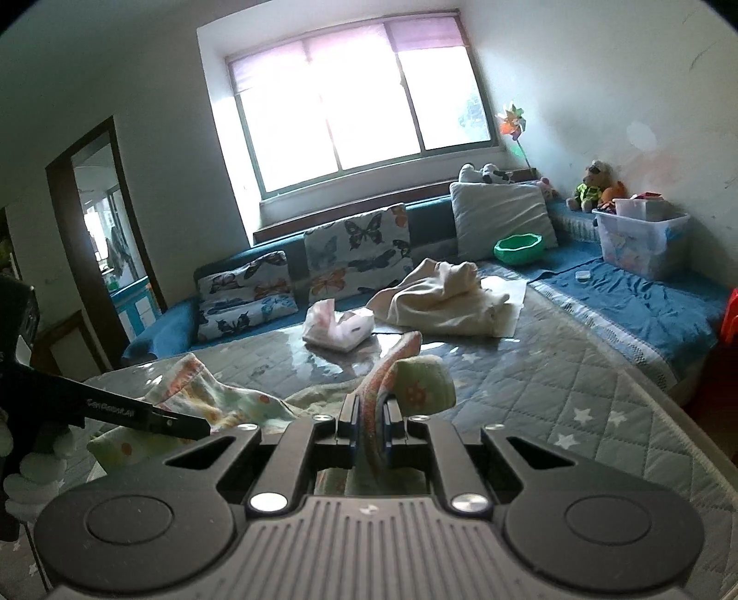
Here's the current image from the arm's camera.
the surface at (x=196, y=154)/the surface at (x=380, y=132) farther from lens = the surface at (x=380, y=132)
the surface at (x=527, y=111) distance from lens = 1.90 m
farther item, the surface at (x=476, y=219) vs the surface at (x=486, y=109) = the surface at (x=486, y=109)
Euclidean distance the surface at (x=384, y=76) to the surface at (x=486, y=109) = 0.92 m
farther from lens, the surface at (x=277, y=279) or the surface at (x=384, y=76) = the surface at (x=384, y=76)
